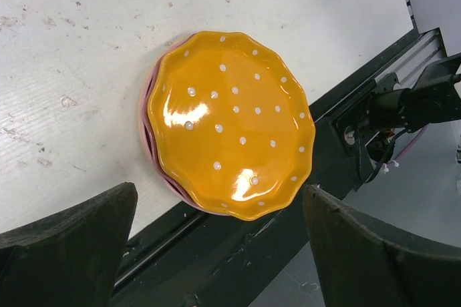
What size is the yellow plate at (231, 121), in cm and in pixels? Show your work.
Actual span: about 19.2 cm
Edge pixels: (176, 49), (287, 205)
Span in the image = sqrt((287 - 176)^2 + (205 - 49)^2) = 191 px
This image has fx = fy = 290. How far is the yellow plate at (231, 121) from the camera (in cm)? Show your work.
Depth = focal length * actual span / span in the image = 290 * 19.2 / 191 = 29.2 cm
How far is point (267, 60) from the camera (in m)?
0.33
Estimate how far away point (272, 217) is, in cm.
39.2
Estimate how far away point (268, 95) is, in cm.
33.5
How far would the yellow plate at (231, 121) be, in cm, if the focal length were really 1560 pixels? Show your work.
Depth = focal length * actual span / span in the image = 1560 * 19.2 / 191 = 156.8 cm
